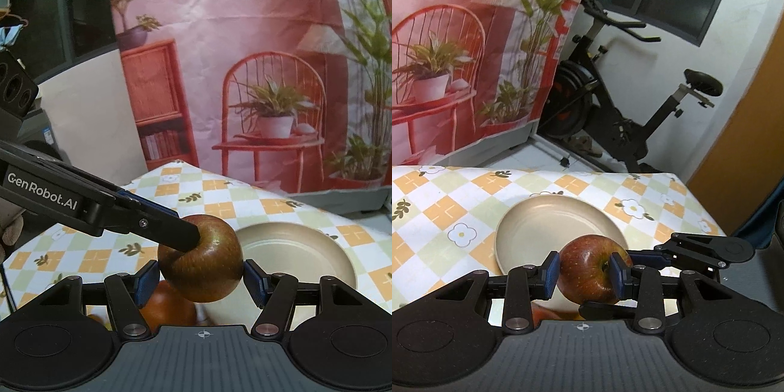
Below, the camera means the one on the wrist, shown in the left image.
How far is the beige plate seen at (299, 250) from me, looking through this camera?
About 28.6 centimetres.
Compute the depth of the red-brown apple seen at (212, 262) in camera coordinates.
About 12.2 centimetres.
If I drew a straight line from the beige plate seen at (299, 250) to the spot at (184, 98), how long would it be?
About 66.6 centimetres.
Camera distance of the spot at (33, 127)?
About 97.3 centimetres.
Measure the red-brown apple seen at (212, 262) to the printed backdrop seen at (272, 105), straight line.
About 78.0 centimetres.
Which of the printed backdrop seen at (272, 105) and the spot at (356, 269) is at the greater distance from the camera?
The printed backdrop seen at (272, 105).
